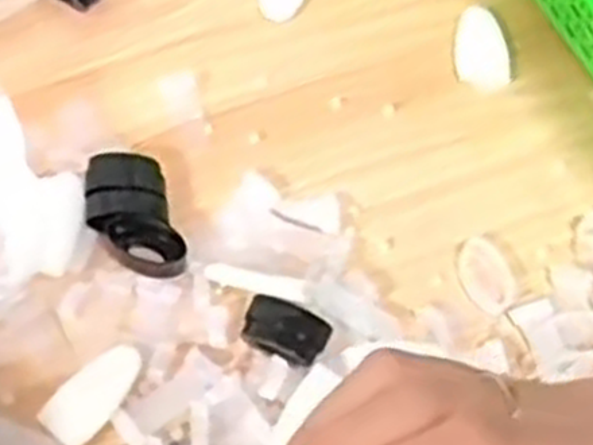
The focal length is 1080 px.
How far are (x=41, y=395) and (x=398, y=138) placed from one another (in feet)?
0.650

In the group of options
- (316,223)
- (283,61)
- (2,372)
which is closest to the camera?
(2,372)

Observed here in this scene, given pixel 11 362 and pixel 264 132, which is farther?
pixel 264 132

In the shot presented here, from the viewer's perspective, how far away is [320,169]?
0.485 metres

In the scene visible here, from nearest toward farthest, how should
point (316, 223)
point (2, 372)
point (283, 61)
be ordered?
point (2, 372)
point (316, 223)
point (283, 61)

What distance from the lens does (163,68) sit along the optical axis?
50.5cm

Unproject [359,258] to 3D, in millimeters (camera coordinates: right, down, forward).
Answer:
(27, 15, 462)

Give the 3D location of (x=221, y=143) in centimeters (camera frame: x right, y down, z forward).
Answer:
(-3.4, -3.6, 48.8)

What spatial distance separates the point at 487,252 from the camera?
0.466 m

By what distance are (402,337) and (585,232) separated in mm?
99

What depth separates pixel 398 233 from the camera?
0.474 m

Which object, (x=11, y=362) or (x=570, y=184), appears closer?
(x=11, y=362)

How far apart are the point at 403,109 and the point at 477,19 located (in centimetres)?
6.4

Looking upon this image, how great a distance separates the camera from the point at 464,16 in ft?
1.735

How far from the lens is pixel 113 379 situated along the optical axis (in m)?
0.418

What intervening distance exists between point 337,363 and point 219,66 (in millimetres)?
164

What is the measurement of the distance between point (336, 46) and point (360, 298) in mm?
142

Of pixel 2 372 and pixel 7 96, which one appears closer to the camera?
pixel 2 372

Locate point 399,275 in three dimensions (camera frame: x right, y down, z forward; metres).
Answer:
(0.044, 0.023, 0.465)

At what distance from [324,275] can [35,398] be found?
12.6cm

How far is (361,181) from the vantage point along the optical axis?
0.483 metres

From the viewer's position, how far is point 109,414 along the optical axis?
1.350 feet

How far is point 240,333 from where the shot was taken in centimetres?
43.3
